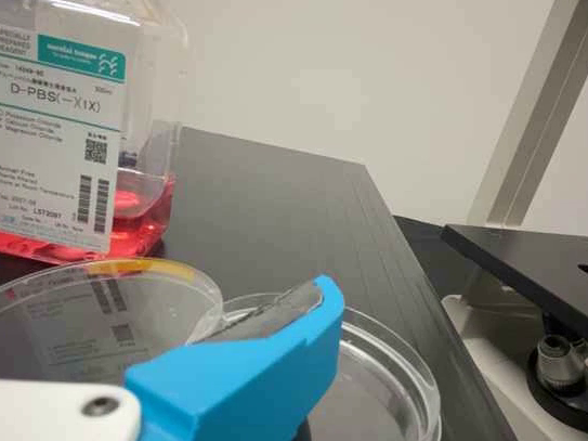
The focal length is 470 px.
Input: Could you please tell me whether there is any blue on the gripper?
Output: Yes, the gripper has a bright blue part.
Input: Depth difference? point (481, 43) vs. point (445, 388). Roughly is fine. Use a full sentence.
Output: Along the optical axis, point (481, 43) lies beyond point (445, 388) by 0.77 metres.
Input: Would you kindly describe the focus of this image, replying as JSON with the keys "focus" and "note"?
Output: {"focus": "slightly soft", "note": "The larger label text is readable, but fine details and small print are blurry."}
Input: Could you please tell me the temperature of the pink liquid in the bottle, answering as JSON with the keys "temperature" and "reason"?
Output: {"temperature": null, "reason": "I can't tell the liquid's temperature from a photo."}
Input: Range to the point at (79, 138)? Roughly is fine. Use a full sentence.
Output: The point at (79, 138) appears at a camera distance of 0.20 metres.
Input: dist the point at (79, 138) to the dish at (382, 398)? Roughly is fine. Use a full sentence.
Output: The segment joining the point at (79, 138) and the dish at (382, 398) has a length of 0.16 metres.
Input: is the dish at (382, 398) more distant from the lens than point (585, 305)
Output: no
